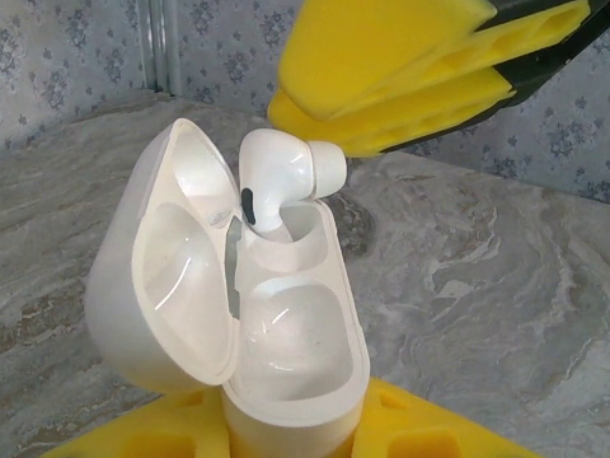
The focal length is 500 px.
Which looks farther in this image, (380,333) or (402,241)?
(402,241)

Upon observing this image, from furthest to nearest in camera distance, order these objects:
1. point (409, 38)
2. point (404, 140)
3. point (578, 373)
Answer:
point (578, 373) > point (404, 140) > point (409, 38)

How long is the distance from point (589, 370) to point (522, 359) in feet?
0.155

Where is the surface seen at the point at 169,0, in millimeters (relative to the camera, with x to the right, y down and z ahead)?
(-201, -339, 725)

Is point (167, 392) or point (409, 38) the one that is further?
point (409, 38)

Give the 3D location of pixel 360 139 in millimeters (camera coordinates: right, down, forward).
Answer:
(14, -23, 126)

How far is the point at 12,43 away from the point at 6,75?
0.119 feet

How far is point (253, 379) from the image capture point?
6.9cm

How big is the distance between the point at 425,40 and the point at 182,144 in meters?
0.046

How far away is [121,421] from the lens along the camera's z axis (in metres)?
0.070

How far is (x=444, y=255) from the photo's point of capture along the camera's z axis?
46.7cm

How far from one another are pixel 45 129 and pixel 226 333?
658 millimetres

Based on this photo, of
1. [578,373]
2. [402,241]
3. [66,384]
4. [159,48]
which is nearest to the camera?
[66,384]

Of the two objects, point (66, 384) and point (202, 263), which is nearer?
point (202, 263)

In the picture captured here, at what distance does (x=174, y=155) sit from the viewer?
0.274 feet

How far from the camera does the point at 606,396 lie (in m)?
0.354

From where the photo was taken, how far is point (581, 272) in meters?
0.464

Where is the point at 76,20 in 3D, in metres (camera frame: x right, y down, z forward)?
(-0.294, -0.268, 0.622)

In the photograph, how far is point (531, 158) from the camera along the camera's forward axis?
65.5 centimetres

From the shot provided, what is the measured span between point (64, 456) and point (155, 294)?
0.023m

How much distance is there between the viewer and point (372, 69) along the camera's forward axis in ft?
0.307

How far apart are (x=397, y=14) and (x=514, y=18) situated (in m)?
0.021

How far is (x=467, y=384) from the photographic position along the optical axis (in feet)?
1.152
